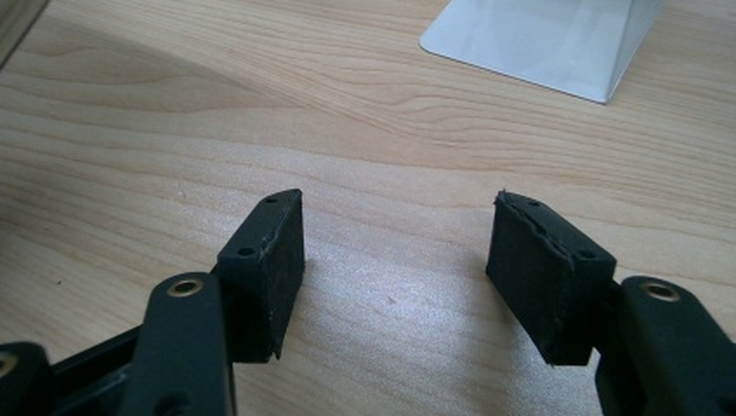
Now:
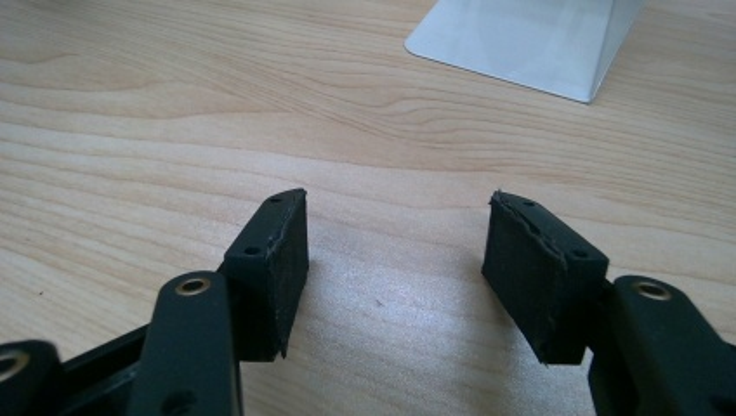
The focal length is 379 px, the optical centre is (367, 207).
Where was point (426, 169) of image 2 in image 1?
[439, 167]
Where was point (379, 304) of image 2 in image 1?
[391, 301]
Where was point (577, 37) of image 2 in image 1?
[594, 36]
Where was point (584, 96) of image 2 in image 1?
[600, 96]
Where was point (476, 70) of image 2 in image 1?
[491, 68]
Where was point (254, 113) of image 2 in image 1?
[268, 108]
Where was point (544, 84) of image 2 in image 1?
[559, 83]
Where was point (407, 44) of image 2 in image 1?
[421, 41]
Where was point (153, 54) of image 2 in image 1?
[169, 48]
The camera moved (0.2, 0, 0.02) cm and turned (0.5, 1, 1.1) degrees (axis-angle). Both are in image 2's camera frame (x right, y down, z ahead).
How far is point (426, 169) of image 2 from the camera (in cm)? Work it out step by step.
In image 1: (439, 167)
Lens distortion: small
Corrected for the turn = (439, 167) rotated by (-0.5, -1, -1.1) degrees = (431, 169)
Parallax in x = 431 - 426 = 5 px, too small to triangulate
Depth by eye ≈ 12.9 cm
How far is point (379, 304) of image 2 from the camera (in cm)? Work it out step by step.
In image 1: (391, 301)
Lens distortion: small
Corrected for the turn = (391, 301) rotated by (-0.5, -1, -1.1) degrees = (386, 304)
Parallax in x = 386 - 379 = 7 px, too small to triangulate
Depth by eye ≈ 10.0 cm
